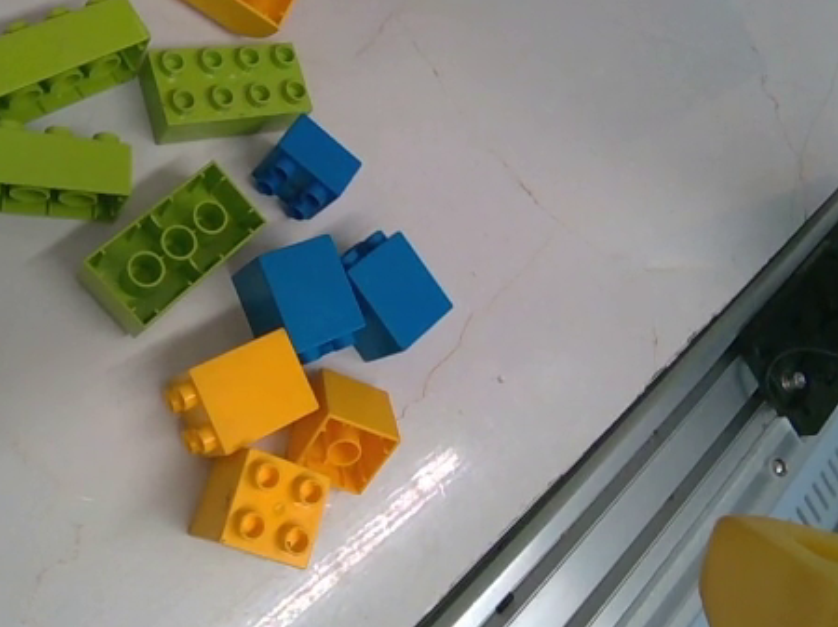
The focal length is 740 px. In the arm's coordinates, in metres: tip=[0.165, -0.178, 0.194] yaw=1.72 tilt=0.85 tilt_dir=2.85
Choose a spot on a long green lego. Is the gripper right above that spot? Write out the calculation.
Long green lego: pixel (187, 235)
Where the gripper would land: (107, 528)
Gap right in the image ≈ 0.017 m
Gap up in the image ≈ 0.101 m
Image right, in the arm's axes = (cos(yaw), sin(yaw)) = (cos(1.72), sin(1.72)) = (-0.149, 0.989)
Image up, in the arm's axes = (-sin(yaw), cos(yaw)) = (-0.989, -0.149)
Move = gap right · image right + gap up · image up = 0.017 · (-0.149, 0.989) + 0.101 · (-0.989, -0.149) = (-0.102, 0.002) m
New position = tip + move = (0.165, -0.178) + (-0.102, 0.002) = (0.063, -0.176) m
Length of the move = √((-0.102)² + 0.002²) = 0.102 m
Lined up (within 0.02 m)? 0.102 ≥ 0.02, so no
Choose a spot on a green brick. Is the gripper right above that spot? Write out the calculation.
Green brick: pixel (51, 173)
Where the gripper would land: (107, 528)
Gap right in the image ≈ -0.032 m
Gap up in the image ≈ 0.112 m
Image right, in the arm's axes = (cos(yaw), sin(yaw)) = (cos(1.72), sin(1.72)) = (-0.149, 0.989)
Image up, in the arm's axes = (-sin(yaw), cos(yaw)) = (-0.989, -0.149)
Move = gap right · image right + gap up · image up = -0.032 · (-0.149, 0.989) + 0.112 · (-0.989, -0.149) = (-0.106, -0.048) m
New position = tip + move = (0.165, -0.178) + (-0.106, -0.048) = (0.059, -0.226) m
Length of the move = √((-0.106)² + (-0.048)²) = 0.116 m
Lined up (within 0.02 m)? 0.116 ≥ 0.02, so no
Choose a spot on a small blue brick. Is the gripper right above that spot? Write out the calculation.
Small blue brick: pixel (308, 170)
Where the gripper would land: (107, 528)
Gap right in the image ≈ 0.060 m
Gap up in the image ≈ 0.131 m
Image right, in the arm's axes = (cos(yaw), sin(yaw)) = (cos(1.72), sin(1.72)) = (-0.149, 0.989)
Image up, in the arm's axes = (-sin(yaw), cos(yaw)) = (-0.989, -0.149)
Move = gap right · image right + gap up · image up = 0.060 · (-0.149, 0.989) + 0.131 · (-0.989, -0.149) = (-0.138, 0.040) m
New position = tip + move = (0.165, -0.178) + (-0.138, 0.040) = (0.027, -0.138) m
Length of the move = √((-0.138)² + 0.040²) = 0.144 m
Lined up (within 0.02 m)? 0.144 ≥ 0.02, so no
